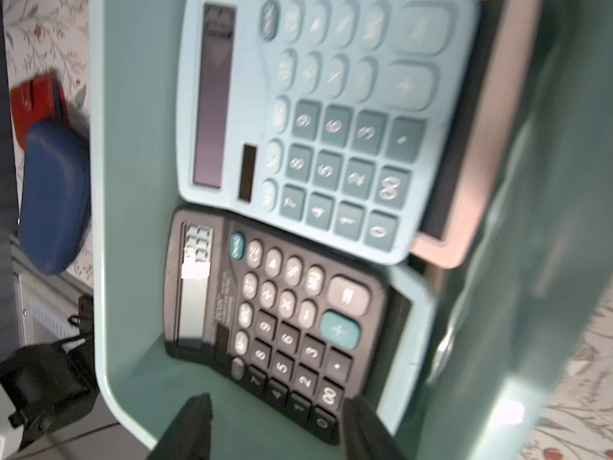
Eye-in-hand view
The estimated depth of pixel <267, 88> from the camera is 18 centimeters.
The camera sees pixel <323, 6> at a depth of 16 centimeters.
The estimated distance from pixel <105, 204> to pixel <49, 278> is 45 centimeters.
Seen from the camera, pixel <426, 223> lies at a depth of 17 centimeters.
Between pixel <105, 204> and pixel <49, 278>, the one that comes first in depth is pixel <105, 204>.
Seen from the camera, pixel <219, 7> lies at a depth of 18 centimeters.
